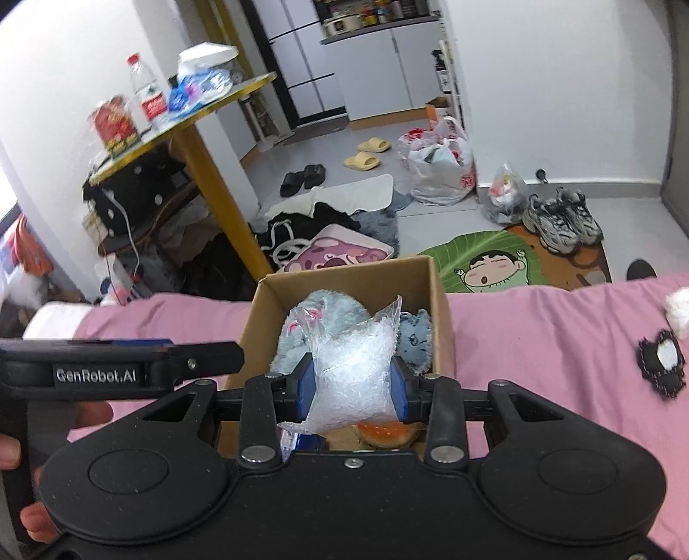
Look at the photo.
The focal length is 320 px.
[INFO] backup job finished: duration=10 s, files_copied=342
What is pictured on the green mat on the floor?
The green mat has a cartoon face with black hair on a leaf-like design.
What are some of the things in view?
A cardboard box, soft toys, shoes, slippers, plastic bags, a table and floor mats
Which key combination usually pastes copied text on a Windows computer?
Ctrl+V
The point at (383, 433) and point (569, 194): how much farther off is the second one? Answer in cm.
67.1 centimetres
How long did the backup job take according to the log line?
The backup job took 10 s.
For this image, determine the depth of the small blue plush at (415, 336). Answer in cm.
25.3 centimetres
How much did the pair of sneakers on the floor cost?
Can't tell from the photo
